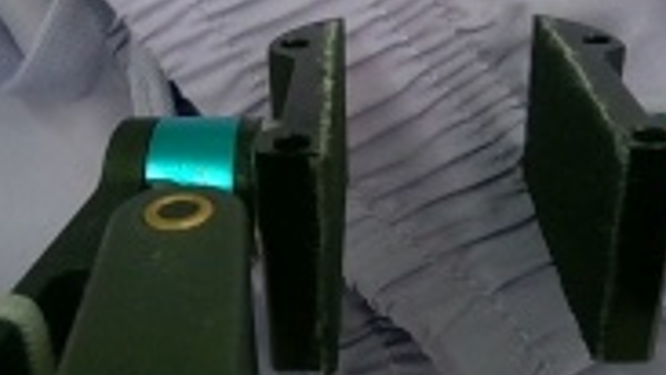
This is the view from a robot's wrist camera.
The spot at pixel (242,242) and the gathered elastic waistband seen at (431,125): distance in millimetres? Roughly is fine. -> 61
Which lies at a shorter distance from the camera: the spot at pixel (34,333) or the gathered elastic waistband seen at (431,125)? -> spot at pixel (34,333)
Could you estimate how far the spot at pixel (242,242) is from the camera in millimetres? Roughly is fine. -> 69
is the spot at pixel (16,318) behind the spot at pixel (383,12) depth-wise -> No.
Out of the spot at pixel (278,256) and the spot at pixel (394,23), which is closer in? -> spot at pixel (278,256)
